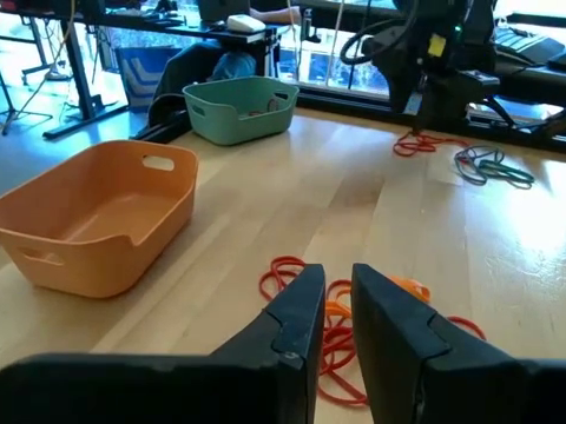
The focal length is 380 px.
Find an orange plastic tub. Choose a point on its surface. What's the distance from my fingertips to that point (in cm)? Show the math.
Where the fingertips would meet: pixel (333, 282), depth ≈ 11.0 cm
Orange plastic tub: pixel (86, 223), depth ≈ 33.6 cm
Forward = object depth − fingertip depth = 33.6 − 11.0 = 22.6 cm
Right of the fingertips ≈ -19.7 cm
Down from the fingertips ≈ -1.2 cm
Total distance = √(forward² + right² + down²) = √(22.6² + (-19.7)² + (-1.2)²) = 30.0 cm
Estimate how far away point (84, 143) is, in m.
2.35
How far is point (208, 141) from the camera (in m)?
0.52
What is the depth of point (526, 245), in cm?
36.4
